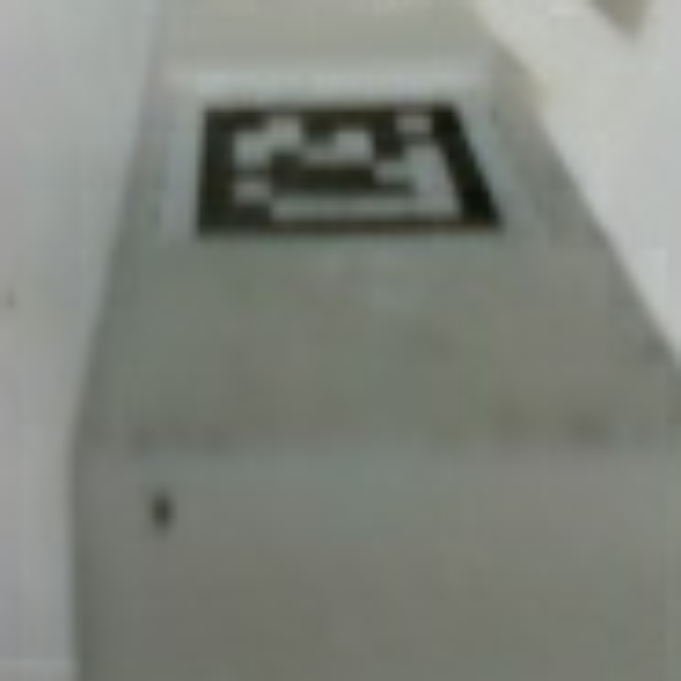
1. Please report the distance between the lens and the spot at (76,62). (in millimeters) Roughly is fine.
The spot at (76,62) sits about 143 millimeters away.
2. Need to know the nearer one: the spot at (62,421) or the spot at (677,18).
the spot at (677,18)
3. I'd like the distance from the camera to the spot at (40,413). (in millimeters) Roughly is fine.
It's roughly 151 millimeters from the lens.
